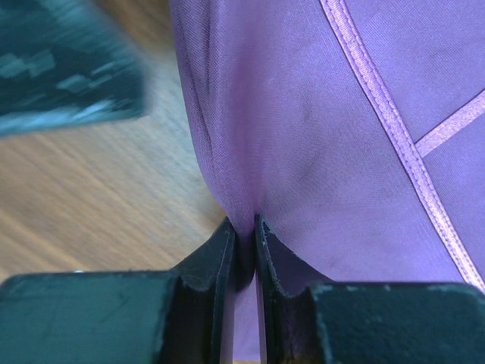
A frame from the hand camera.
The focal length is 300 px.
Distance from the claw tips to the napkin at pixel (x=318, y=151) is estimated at 0.049 m.
